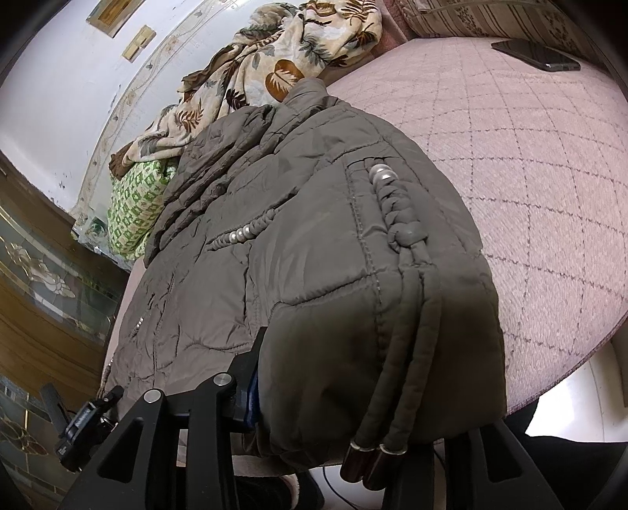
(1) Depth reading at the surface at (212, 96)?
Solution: 55 centimeters.
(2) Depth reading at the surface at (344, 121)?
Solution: 17 centimeters.
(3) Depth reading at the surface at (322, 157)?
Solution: 17 centimeters.
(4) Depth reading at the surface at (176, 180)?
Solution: 39 centimeters.
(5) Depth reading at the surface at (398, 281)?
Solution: 6 centimeters.
